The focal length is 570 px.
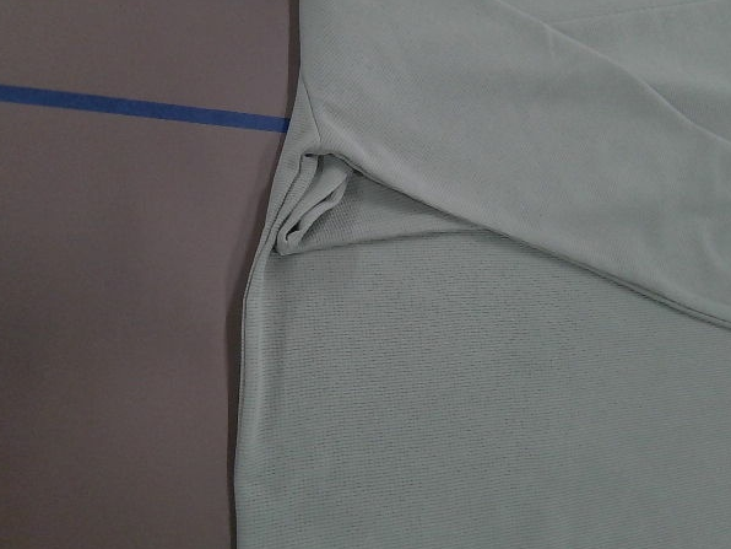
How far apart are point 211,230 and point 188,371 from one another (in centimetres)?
8.0

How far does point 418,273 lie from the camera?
34.8cm

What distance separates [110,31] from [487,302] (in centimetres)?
27.8

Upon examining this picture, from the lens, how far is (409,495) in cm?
31.8

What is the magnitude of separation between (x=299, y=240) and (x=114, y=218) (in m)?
0.101

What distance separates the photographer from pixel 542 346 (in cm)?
35.9

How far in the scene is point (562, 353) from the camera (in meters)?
0.362

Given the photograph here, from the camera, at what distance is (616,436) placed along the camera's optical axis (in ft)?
1.178

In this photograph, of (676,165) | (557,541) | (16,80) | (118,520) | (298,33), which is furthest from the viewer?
(676,165)

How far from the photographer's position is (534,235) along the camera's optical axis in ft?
1.224

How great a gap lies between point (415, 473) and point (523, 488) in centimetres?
6.8

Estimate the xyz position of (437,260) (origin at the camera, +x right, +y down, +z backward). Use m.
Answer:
(0.044, -0.008, -0.353)

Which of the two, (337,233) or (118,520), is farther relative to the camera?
(337,233)

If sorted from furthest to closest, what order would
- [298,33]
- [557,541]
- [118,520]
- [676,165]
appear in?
[676,165] → [298,33] → [557,541] → [118,520]

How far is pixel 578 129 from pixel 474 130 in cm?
8.1

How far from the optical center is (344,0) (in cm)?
37.7

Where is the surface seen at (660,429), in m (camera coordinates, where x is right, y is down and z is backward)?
(0.190, 0.100, -0.368)

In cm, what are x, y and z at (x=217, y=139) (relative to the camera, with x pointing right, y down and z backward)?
(-8.7, -8.0, -33.6)

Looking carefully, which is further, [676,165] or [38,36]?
[676,165]

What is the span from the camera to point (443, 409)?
33.4cm

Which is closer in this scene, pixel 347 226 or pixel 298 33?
pixel 347 226

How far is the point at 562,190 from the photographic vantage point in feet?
1.269
